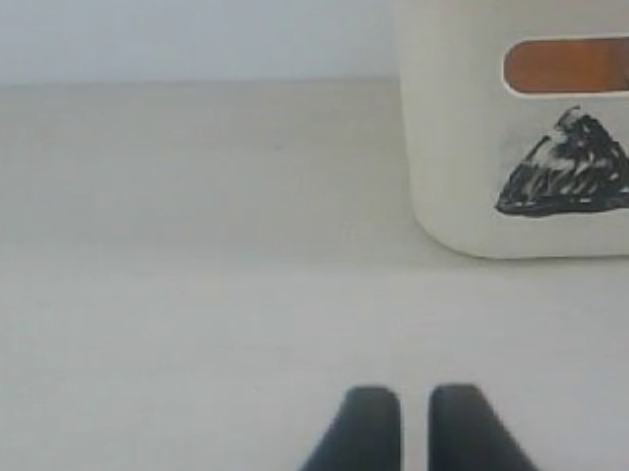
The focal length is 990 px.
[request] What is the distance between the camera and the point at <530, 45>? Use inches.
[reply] 18 inches
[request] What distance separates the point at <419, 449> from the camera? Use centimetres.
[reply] 11 centimetres
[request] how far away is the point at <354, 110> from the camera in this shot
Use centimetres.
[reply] 65 centimetres
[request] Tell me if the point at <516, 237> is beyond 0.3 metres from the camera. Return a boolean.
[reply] true
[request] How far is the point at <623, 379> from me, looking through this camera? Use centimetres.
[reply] 40 centimetres
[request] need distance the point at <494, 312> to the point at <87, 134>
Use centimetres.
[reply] 32 centimetres
